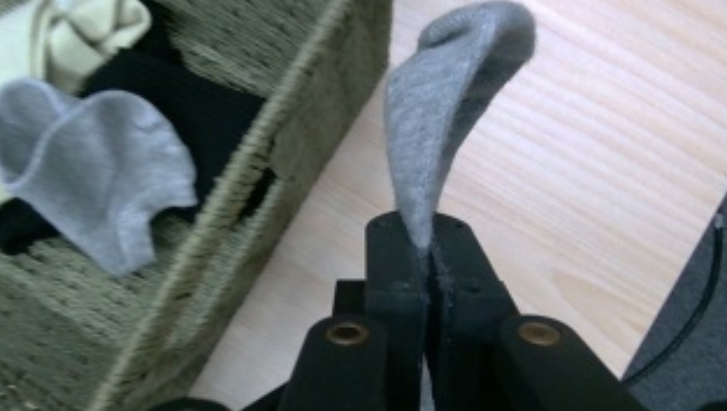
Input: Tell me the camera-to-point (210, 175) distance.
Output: 25.0 cm
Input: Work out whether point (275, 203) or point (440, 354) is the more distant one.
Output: point (275, 203)
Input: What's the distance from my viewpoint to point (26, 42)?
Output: 23.4 cm
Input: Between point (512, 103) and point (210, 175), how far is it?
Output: 16.4 cm
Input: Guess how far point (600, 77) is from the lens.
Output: 27.6 cm
